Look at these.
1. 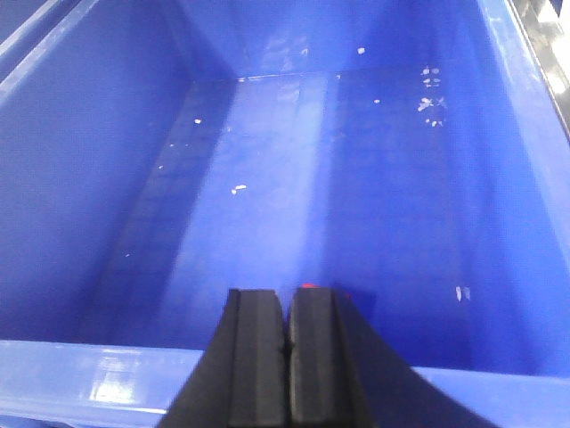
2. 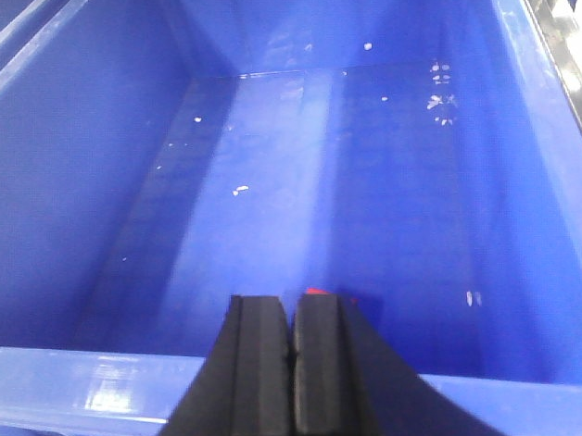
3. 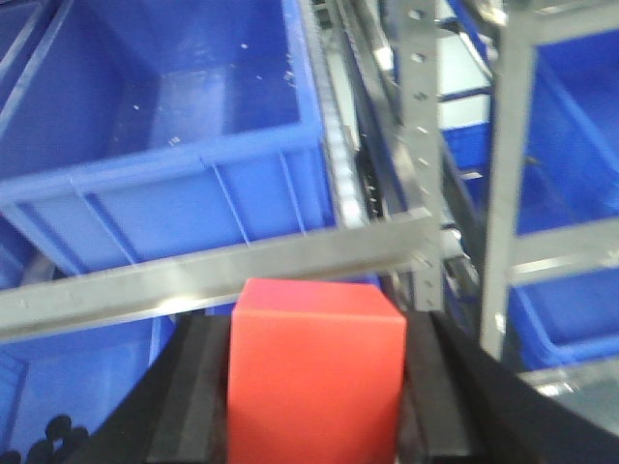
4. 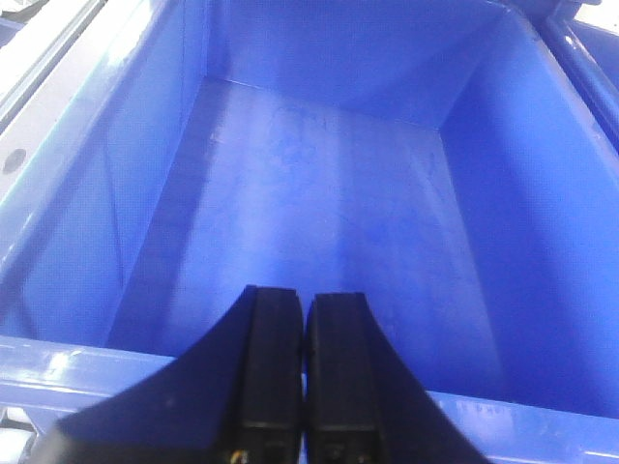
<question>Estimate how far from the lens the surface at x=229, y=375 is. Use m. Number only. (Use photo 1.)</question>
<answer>0.081</answer>
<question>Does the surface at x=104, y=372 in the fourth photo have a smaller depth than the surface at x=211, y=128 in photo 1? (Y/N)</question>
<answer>Y</answer>
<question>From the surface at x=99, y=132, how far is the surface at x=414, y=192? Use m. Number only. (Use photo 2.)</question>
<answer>0.291</answer>
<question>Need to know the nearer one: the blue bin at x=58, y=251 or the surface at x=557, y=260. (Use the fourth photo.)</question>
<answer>blue bin at x=58, y=251</answer>
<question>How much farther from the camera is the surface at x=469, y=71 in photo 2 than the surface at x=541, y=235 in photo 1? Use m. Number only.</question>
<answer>0.193</answer>
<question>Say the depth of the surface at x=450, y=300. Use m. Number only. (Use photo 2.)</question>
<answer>0.340</answer>
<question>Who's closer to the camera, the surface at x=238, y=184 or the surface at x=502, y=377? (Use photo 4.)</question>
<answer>surface at x=502, y=377</answer>
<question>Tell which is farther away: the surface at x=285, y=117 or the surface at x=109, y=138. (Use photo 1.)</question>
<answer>surface at x=285, y=117</answer>
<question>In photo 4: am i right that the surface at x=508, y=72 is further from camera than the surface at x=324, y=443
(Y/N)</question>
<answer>Y</answer>
